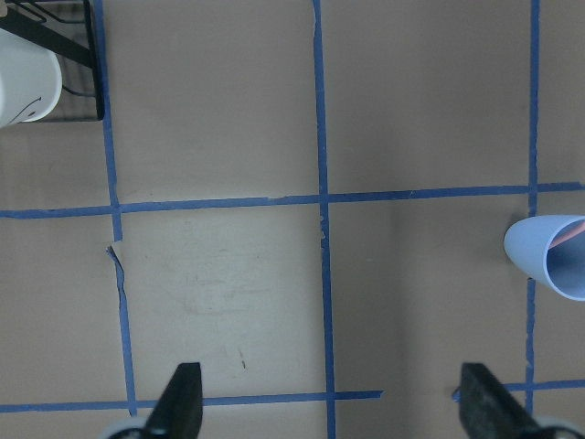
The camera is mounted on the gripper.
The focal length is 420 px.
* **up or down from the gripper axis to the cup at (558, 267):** Down.
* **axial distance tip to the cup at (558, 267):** 310 millimetres.
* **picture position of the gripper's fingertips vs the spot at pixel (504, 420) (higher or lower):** Higher.
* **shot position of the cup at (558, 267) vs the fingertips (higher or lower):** Higher.
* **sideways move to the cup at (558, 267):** Right by 277 millimetres.
